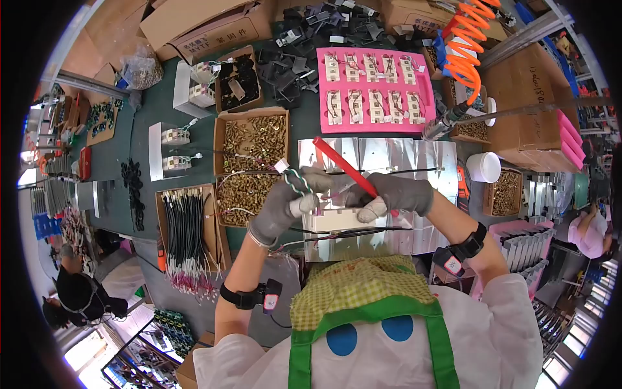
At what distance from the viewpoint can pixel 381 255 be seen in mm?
510

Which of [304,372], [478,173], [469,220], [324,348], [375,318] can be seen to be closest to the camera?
[304,372]

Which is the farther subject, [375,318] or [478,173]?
[478,173]

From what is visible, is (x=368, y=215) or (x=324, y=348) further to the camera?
(x=368, y=215)

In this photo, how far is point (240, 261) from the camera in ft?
0.941

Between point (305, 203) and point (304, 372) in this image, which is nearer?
point (304, 372)

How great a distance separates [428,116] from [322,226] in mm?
421

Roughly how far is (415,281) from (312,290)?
0.555 feet

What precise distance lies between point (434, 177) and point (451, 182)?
6.5cm

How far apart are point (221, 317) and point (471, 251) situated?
450 millimetres

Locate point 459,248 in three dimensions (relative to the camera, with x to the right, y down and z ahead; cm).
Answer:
(23.3, 9.3, 27.0)

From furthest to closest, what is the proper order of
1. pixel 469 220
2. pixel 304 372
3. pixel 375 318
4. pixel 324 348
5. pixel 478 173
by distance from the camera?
pixel 478 173
pixel 469 220
pixel 375 318
pixel 324 348
pixel 304 372

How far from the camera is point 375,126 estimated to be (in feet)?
1.566

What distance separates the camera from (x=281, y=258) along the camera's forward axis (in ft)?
1.915

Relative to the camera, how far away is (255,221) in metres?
0.285

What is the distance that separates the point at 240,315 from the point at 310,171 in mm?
289

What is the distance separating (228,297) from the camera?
285 millimetres

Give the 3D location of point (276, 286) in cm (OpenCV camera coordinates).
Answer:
(-8.3, 16.9, 33.1)

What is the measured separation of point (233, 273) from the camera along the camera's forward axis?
0.945ft

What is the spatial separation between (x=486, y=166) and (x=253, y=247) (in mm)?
657

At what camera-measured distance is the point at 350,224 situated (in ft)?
0.885

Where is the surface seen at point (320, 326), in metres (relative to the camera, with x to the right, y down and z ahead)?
(-0.002, 0.153, 0.195)

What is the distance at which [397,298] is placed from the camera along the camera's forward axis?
0.196 m
